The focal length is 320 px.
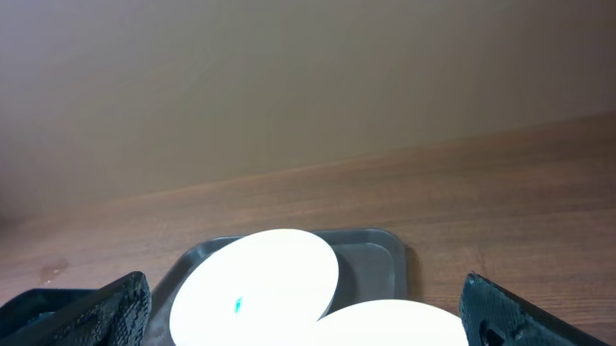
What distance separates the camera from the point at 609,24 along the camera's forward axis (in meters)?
0.464

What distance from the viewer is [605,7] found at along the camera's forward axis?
455mm

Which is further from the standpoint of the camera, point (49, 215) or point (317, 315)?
point (49, 215)

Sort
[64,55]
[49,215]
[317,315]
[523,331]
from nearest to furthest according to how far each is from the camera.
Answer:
[523,331], [317,315], [64,55], [49,215]

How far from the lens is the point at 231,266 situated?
1.291 ft

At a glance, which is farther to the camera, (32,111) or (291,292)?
(32,111)

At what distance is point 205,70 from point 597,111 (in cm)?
66.2

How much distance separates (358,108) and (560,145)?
1.014 feet

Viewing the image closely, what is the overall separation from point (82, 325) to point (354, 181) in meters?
0.487

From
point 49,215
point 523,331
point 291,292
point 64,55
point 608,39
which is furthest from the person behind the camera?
point 49,215

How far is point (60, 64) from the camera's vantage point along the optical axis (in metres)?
0.614

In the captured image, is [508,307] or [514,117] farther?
[514,117]

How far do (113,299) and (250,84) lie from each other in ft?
1.789

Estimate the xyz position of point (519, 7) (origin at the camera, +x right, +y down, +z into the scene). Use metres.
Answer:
(0.311, -0.243, 0.469)

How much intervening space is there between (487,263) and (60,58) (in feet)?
2.552

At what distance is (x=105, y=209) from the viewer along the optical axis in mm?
720

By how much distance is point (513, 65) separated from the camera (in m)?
0.507

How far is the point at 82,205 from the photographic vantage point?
78.6cm

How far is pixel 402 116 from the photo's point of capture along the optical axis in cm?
57.4

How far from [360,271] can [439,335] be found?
0.400 feet

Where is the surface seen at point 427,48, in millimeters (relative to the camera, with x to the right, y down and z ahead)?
(191, -200, 515)

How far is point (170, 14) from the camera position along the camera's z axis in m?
0.541

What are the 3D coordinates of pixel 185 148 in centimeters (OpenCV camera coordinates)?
(-25.4, -5.2, 66.9)
